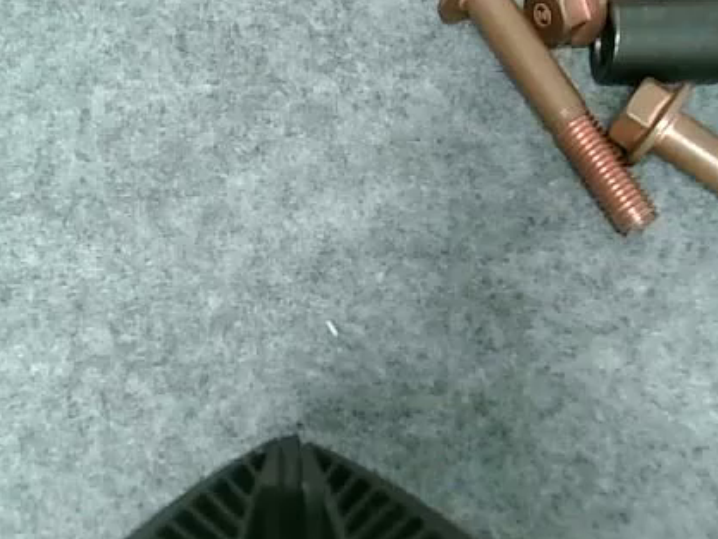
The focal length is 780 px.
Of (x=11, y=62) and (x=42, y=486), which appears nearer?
(x=42, y=486)

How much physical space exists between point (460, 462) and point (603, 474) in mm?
29

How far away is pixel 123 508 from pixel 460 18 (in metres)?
0.134

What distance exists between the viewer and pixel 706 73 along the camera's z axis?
0.177 meters

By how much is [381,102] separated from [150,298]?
0.069 meters

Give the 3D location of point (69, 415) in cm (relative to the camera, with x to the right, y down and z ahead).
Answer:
(-5.9, 3.0, 15.6)

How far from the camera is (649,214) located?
166mm

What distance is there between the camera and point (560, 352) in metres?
0.163

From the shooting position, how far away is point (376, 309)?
0.544 feet

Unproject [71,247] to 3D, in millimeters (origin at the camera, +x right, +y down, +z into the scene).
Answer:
(-63, -5, 170)

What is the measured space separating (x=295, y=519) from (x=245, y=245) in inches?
2.82

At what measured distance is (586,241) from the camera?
0.172 meters

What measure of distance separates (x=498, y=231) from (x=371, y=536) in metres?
0.088

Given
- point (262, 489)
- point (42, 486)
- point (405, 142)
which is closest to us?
point (262, 489)

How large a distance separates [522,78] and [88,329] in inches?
4.30

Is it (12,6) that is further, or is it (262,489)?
(12,6)

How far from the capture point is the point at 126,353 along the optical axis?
6.35 inches

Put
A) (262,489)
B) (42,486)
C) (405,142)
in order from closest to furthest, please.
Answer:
(262,489)
(42,486)
(405,142)

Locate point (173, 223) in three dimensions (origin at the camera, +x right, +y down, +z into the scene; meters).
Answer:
(-0.041, -0.010, 0.172)

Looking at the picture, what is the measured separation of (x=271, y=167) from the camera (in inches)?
6.98

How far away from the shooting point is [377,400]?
15.9cm

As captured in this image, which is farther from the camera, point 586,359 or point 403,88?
point 403,88

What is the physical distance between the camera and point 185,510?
10.6cm
